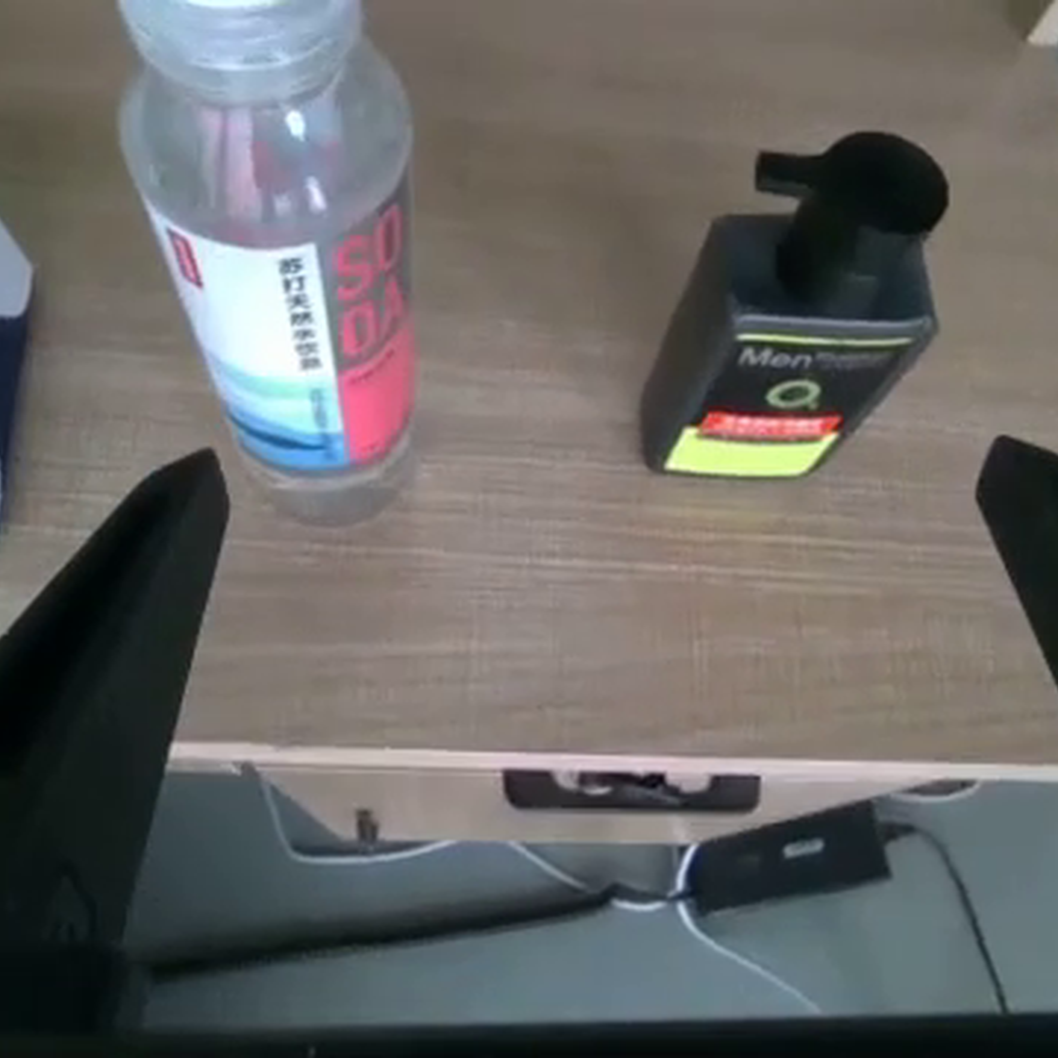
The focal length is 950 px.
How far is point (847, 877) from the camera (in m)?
1.063
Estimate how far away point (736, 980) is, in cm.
102.6
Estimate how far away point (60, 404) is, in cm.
33.4
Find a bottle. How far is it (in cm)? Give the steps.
Pixel: (803, 324)
Edge pixels: (695, 269), (912, 361)
Apparent span = √((912 − 695)² + (361 − 269)²) = 236 px
Actual span ≈ 6.8 cm
Depth = focal length × actual span / apparent span = 950 × 6.8 / 236 = 27.4 cm
